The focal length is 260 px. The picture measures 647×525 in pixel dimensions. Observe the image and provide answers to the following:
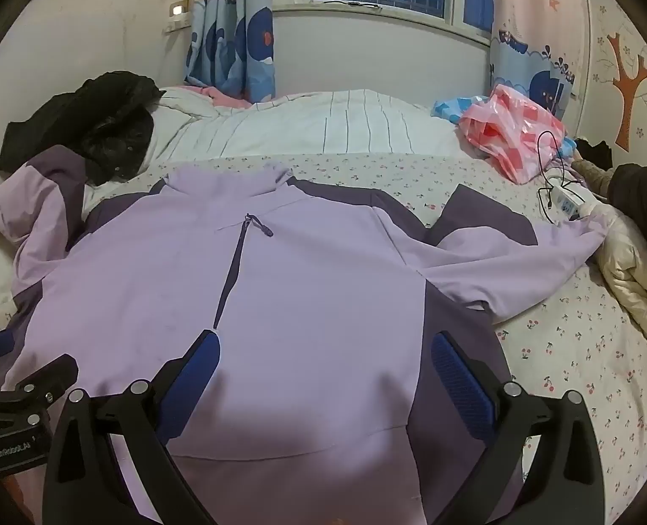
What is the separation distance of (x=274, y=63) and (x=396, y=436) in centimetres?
95.9

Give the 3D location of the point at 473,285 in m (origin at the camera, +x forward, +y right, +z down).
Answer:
(0.177, 0.116, 0.018)

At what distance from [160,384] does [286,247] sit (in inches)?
6.84

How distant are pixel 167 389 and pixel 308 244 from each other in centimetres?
18.1

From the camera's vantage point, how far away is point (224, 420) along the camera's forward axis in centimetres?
12.2

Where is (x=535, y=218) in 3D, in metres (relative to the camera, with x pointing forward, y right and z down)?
(0.349, 0.384, -0.078)

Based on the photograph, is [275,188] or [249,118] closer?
[275,188]

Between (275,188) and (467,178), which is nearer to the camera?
(275,188)

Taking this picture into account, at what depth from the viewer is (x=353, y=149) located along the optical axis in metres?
0.50

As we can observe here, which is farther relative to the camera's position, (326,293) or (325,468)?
(326,293)

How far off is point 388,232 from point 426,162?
31.0 centimetres

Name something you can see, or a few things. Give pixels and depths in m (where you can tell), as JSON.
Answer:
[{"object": "pink plastic bag", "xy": [511, 128], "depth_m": 0.464}, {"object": "beige padded coat", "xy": [634, 272]}, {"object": "striped white duvet", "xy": [325, 124], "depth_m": 0.540}]

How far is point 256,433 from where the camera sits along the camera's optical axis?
119 mm

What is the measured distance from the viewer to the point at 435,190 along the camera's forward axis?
37.8 cm

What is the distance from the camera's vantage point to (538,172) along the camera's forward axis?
445 mm

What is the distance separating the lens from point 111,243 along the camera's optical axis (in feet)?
0.72

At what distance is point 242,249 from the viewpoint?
0.753 feet

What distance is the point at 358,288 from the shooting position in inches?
7.68
